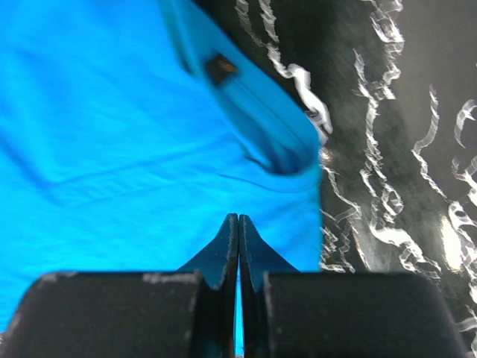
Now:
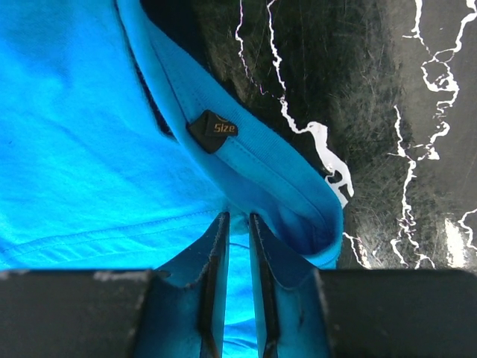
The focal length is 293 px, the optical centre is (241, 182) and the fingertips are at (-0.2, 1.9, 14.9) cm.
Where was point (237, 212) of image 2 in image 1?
[239, 147]
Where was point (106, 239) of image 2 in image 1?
[131, 175]
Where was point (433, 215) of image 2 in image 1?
[395, 150]
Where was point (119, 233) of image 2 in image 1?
[140, 170]
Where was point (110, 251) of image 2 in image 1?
[133, 188]
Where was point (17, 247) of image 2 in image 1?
[56, 185]
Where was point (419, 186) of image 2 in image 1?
[382, 123]
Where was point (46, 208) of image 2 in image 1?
[82, 146]
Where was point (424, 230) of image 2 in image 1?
[390, 164]
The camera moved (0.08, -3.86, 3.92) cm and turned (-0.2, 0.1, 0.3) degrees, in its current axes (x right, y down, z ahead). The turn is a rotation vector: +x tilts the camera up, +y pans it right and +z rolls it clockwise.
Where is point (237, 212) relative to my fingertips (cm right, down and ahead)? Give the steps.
Match in image 1: (239, 147)
Lens distortion: small
Corrected for the turn = (239, 147) rotated by (0.2, -0.1, -0.3) degrees = (238, 146)
Disparity in y = 146 − 212 = -66 px
Pixels from centre = 146 − 182 = -36 px
Depth = (focal length × move down − pixels from centre × move ahead) ÷ disparity = (293 × (-3.86) − (-36) × 3.92) ÷ (-66) = (-1130.98 − (-141.12)) ÷ (-66) = -989.86 ÷ (-66) = 15.0 cm
Right of the camera = (x − centre x) × depth ÷ focal length = (237 − 241) × 15.0 ÷ 293 = -0.2 cm
Down from the camera = (y − centre y) × depth ÷ focal length = (212 − 182) × 15.0 ÷ 293 = 1.5 cm
Offset = (right, down, depth) − fingertips = (-0.2, 1.5, 15.0) − (-0.2, 1.9, 14.9) = (0.0, -0.4, 0.1) cm
Would closing now pinch that exact spot? yes
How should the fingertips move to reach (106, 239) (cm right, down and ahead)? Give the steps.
Match in image 1: (131, 175)
Lens distortion: small
Corrected for the turn = (131, 175) rotated by (0.2, -0.1, -0.3) degrees = (130, 175)
Disparity in y = 175 − 239 = -64 px
Pixels from centre = 175 − 182 = -7 px
Depth = (focal length × move down − pixels from centre × move ahead) ÷ disparity = (293 × (-3.86) − (-7) × 3.92) ÷ (-64) = (-1130.98 − (-27.44)) ÷ (-64) = -1103.54 ÷ (-64) = 17.2 cm
Right of the camera = (x − centre x) × depth ÷ focal length = (106 − 241) × 17.2 ÷ 293 = -7.9 cm
Down from the camera = (y − centre y) × depth ÷ focal length = (239 − 182) × 17.2 ÷ 293 = 3.3 cm
Offset = (right, down, depth) − fingertips = (-7.9, 3.3, 17.2) − (-0.2, 1.9, 14.9) = (-7.7, 1.4, 2.3) cm
Would closing now pinch that exact spot? no
